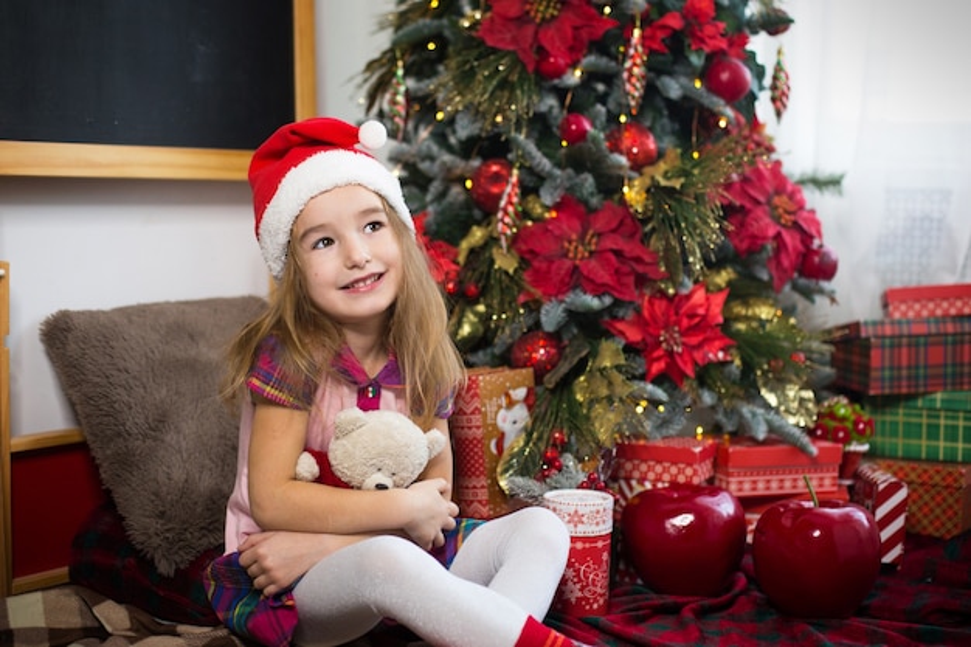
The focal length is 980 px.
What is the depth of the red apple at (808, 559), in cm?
151.9
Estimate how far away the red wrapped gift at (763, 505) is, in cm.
187.4
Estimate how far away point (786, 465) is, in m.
1.846
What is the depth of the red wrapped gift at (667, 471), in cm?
180.0
